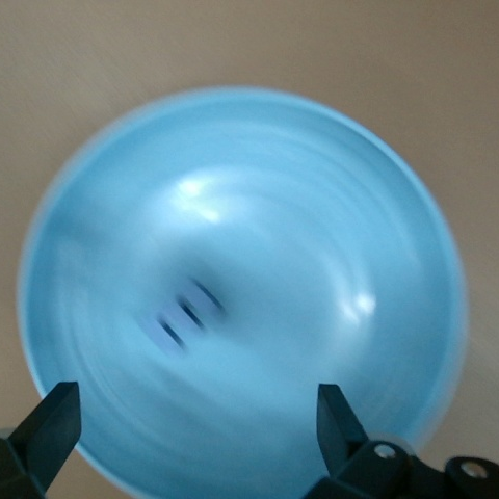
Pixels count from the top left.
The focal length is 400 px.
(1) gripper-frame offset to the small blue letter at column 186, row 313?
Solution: Estimate: 0.8 cm left, 3.0 cm up and 3.6 cm forward.
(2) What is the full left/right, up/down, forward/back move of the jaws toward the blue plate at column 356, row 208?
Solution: The blue plate at column 356, row 208 is 7.1 cm right, 8.1 cm up and 2.8 cm forward.
